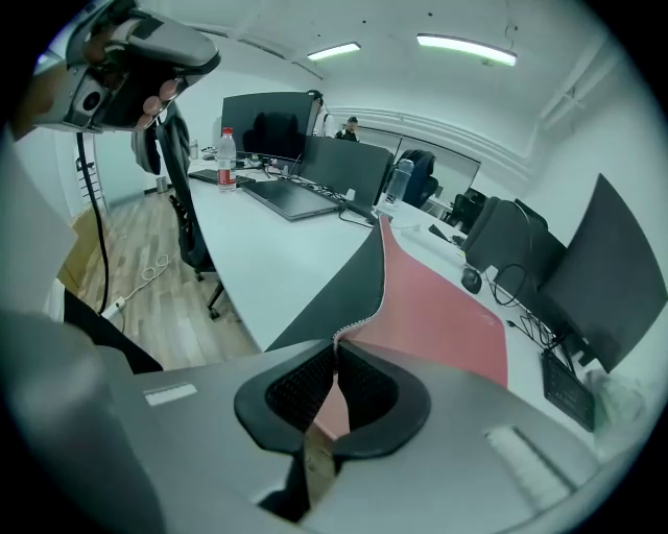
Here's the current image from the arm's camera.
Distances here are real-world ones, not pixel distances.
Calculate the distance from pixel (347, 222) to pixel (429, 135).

3635 millimeters

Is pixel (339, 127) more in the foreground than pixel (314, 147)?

no

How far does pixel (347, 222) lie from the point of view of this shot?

477 millimeters

